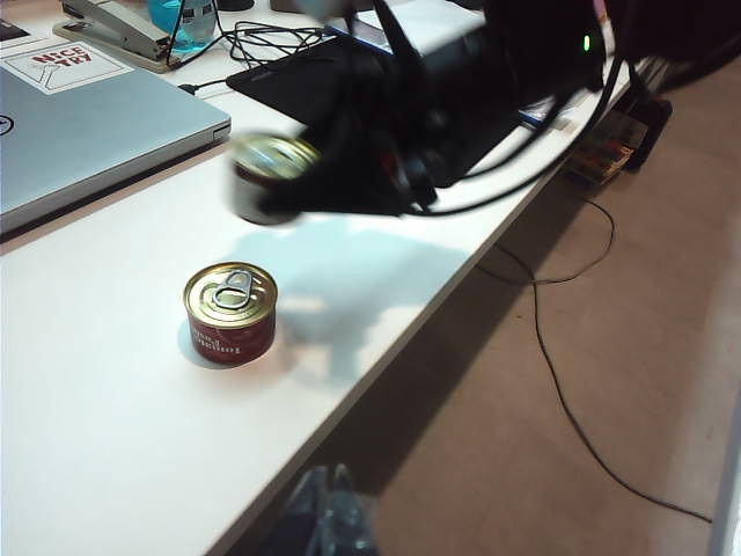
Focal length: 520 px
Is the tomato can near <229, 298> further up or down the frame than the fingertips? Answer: In the frame, the tomato can near <229, 298> appears further up.
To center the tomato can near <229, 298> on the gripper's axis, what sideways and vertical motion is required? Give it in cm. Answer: Shift 8.2 centimeters to the left and 8.1 centimeters down.
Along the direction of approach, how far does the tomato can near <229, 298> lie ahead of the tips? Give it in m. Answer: 0.201 meters ahead.
